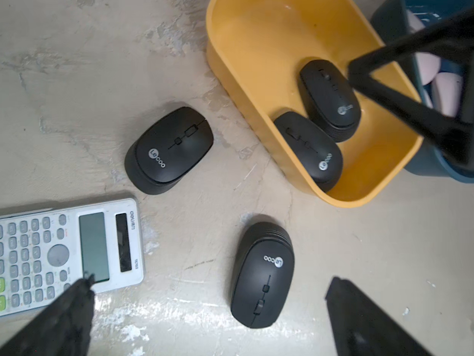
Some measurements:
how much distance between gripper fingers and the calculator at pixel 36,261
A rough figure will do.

Around 0.21 m.

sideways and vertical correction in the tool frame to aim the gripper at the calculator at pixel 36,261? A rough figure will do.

0.16 m left, 0.10 m down.

